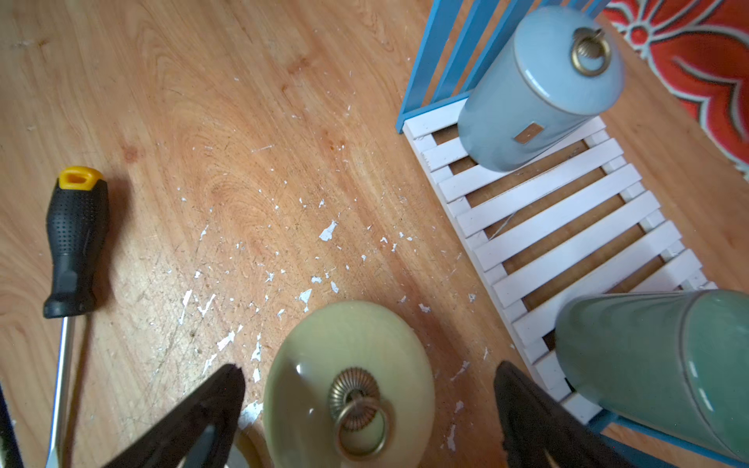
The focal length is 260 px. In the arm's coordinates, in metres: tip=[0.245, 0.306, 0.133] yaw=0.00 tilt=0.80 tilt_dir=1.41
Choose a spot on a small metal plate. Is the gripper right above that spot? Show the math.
Small metal plate: pixel (534, 129)
Where the gripper would land: (361, 368)
Gap right in the picture ≈ 0.125 m
Gap up in the picture ≈ 0.141 m
Picture right, in the arm's axes = (cos(yaw), sin(yaw)) = (cos(0.00), sin(0.00)) = (1.000, 0.000)
Picture up, in the arm's axes = (-sin(yaw), cos(yaw)) = (0.000, 1.000)
Move = gap right × picture right + gap up × picture up = 0.125 × (1.000, 0.000) + 0.141 × (0.000, 1.000) = (0.125, 0.141) m
Goal = tip + move = (0.245, 0.306) + (0.125, 0.141) = (0.370, 0.447) m
Distance to move = √(0.125² + 0.141²) = 0.188 m
Lined up (within 0.02 m)? 0.188 ≥ 0.02, so no
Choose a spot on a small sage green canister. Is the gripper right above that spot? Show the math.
Small sage green canister: pixel (654, 353)
Where the gripper would land: (361, 368)
Gap right in the picture ≈ 0.171 m
Gap up in the picture ≈ 0.003 m
Picture right, in the arm's axes = (cos(yaw), sin(yaw)) = (cos(0.00), sin(0.00)) = (1.000, 0.000)
Picture up, in the arm's axes = (-sin(yaw), cos(yaw)) = (0.000, 1.000)
Move = gap right × picture right + gap up × picture up = 0.171 × (1.000, 0.000) + 0.003 × (0.000, 1.000) = (0.171, 0.003) m
Goal = tip + move = (0.245, 0.306) + (0.171, 0.003) = (0.416, 0.309) m
Distance to move = √(0.171² + 0.003²) = 0.171 m
Lined up (within 0.02 m)? 0.171 ≥ 0.02, so no
